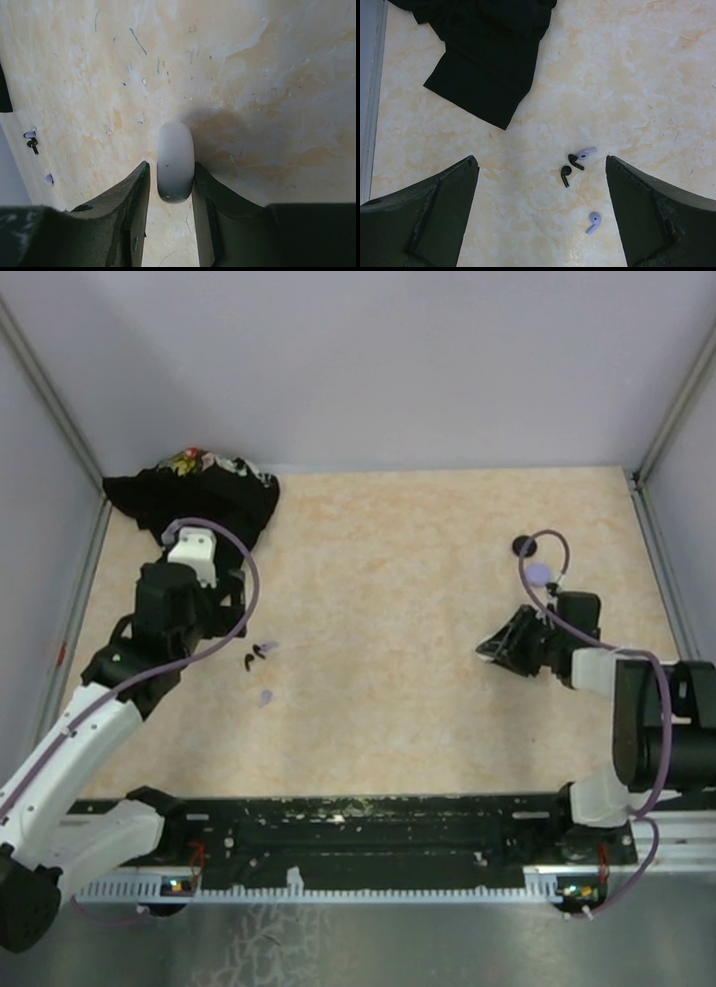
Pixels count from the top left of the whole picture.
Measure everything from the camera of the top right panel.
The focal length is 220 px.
Input: the black cloth at pixel (488, 56) or pixel (575, 246) nearer to camera
Output: pixel (575, 246)
Input: pixel (631, 235) or pixel (671, 136) nearer to camera
Output: pixel (631, 235)
Input: what is distance of pixel (580, 148) to the camera
A rough figure will do.
Output: 344 millimetres
Input: Work out how far the desk at pixel (649, 67) is from the camera's viewpoint. A rough figure will do.
Output: 361 millimetres
Input: does the camera sit more than 150 millimetres from pixel (687, 120)
True or false?
Output: true
